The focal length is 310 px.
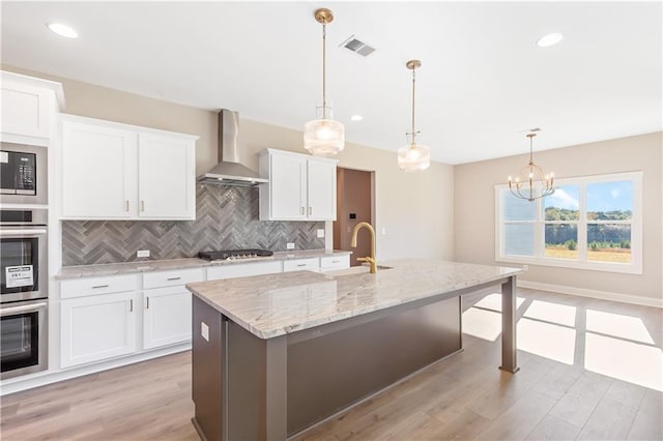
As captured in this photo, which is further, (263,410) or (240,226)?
(240,226)

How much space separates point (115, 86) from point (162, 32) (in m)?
1.32

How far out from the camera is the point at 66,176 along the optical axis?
9.20 feet

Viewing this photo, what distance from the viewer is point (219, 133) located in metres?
3.92

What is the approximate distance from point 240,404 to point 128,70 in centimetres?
299

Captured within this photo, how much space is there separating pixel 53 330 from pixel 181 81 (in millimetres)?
2471

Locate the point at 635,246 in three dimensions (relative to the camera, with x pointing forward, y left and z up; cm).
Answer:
(504, -489, -43)

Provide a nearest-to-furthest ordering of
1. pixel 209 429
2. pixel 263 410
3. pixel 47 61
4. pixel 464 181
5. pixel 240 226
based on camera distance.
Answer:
pixel 263 410, pixel 209 429, pixel 47 61, pixel 240 226, pixel 464 181

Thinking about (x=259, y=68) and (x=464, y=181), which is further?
(x=464, y=181)

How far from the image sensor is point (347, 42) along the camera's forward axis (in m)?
2.43

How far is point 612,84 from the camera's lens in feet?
10.4

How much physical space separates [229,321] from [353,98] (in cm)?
283

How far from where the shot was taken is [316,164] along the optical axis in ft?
14.9

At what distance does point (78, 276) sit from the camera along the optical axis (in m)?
2.64

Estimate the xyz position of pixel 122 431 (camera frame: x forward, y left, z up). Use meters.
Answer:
(2.02, 1.35, -1.36)

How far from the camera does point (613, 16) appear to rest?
2121 millimetres

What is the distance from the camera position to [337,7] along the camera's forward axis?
2035 mm

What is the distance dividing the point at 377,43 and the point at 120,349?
3444 millimetres

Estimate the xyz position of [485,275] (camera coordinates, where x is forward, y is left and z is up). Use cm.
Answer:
(247, -122, -44)

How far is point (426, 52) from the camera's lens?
2.56 m

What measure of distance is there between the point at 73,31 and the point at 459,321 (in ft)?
13.6

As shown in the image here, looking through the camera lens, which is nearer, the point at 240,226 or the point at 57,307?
the point at 57,307

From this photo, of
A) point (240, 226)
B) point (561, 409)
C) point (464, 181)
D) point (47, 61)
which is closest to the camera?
point (561, 409)
